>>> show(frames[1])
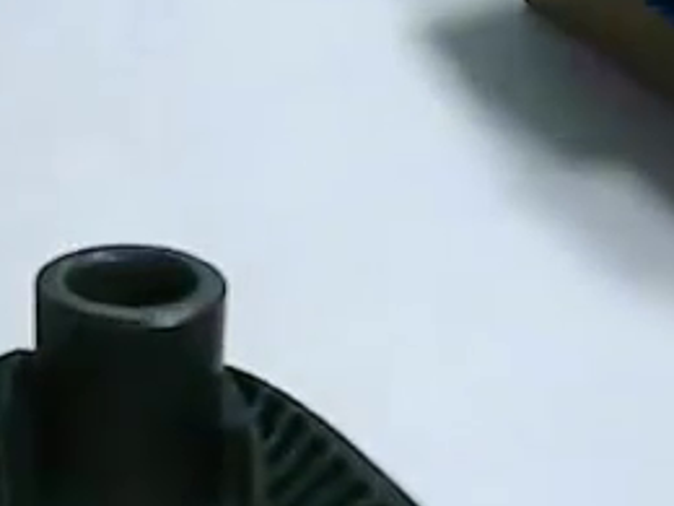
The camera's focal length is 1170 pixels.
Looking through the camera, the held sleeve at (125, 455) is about 4.7 inches away.
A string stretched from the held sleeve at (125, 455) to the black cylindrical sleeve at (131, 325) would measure 0.6 inches.
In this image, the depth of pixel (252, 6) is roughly 15.1 inches.
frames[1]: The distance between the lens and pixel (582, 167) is 13.7 inches.
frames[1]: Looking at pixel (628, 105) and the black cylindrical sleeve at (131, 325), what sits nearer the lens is the black cylindrical sleeve at (131, 325).
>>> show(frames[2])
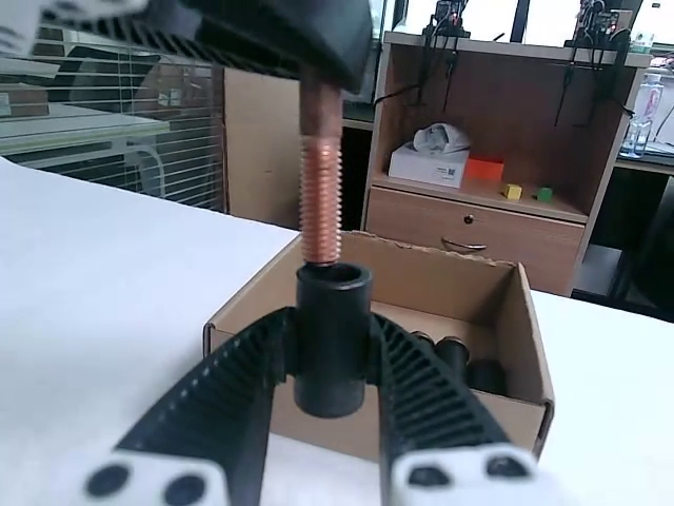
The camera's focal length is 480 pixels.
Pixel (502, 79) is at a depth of 44.0 inches.
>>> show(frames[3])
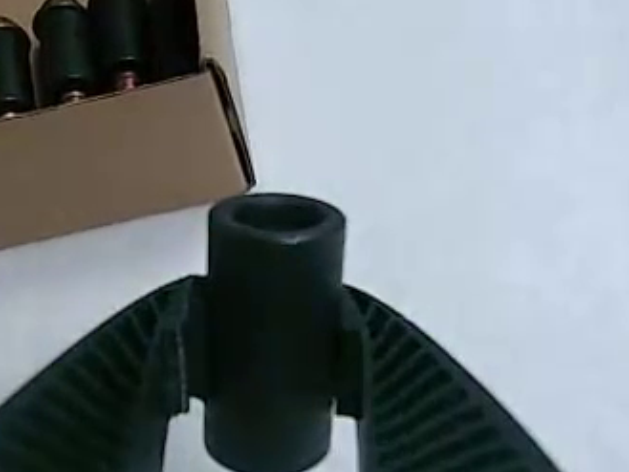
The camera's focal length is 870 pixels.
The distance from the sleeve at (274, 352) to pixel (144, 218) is 5.2 inches.
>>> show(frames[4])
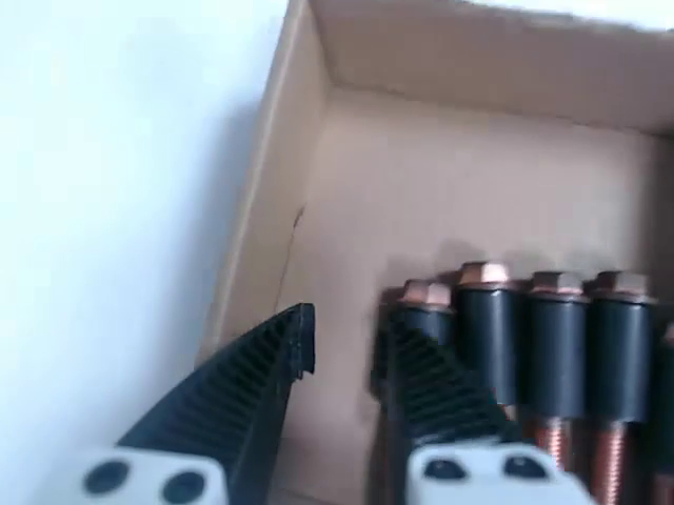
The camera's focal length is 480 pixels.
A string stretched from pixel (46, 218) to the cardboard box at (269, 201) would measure 4.3 inches.
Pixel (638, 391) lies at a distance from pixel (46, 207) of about 8.7 inches.
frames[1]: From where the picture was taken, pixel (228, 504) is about 5.0 inches away.
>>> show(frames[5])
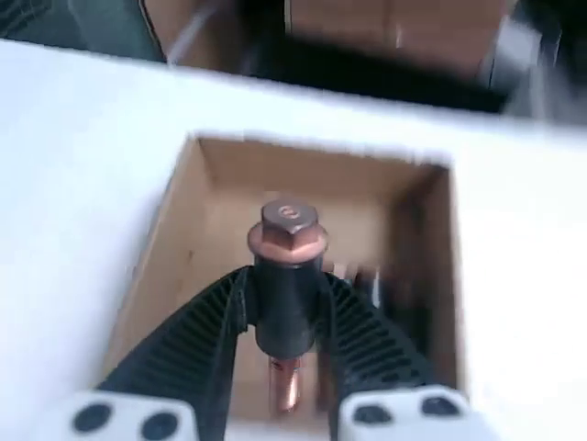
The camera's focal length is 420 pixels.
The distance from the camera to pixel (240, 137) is 9.2 inches.
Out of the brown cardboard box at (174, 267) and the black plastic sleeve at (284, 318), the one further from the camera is the brown cardboard box.
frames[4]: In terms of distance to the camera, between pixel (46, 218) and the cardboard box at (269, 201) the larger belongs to pixel (46, 218).
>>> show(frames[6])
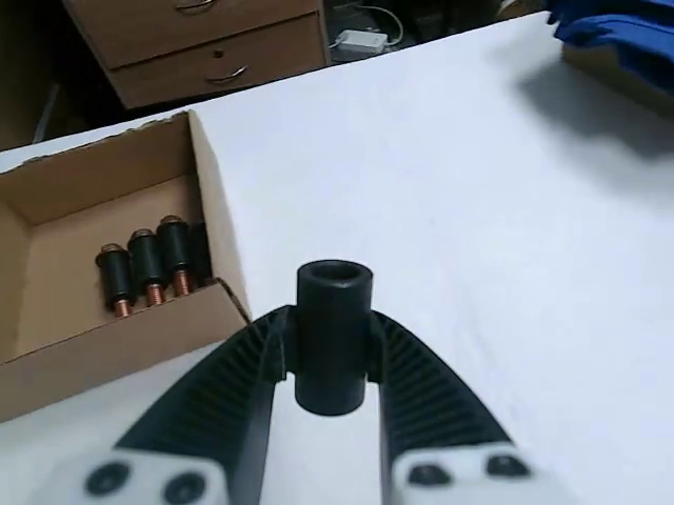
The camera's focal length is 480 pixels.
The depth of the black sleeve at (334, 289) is 4.9 inches.
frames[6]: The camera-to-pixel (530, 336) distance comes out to 9.4 inches.
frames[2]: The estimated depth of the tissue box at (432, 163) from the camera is 41.7 inches.
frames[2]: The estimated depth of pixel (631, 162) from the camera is 46.2 inches.
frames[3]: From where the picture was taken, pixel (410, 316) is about 8.7 inches away.
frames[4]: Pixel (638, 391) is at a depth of 5.6 inches.
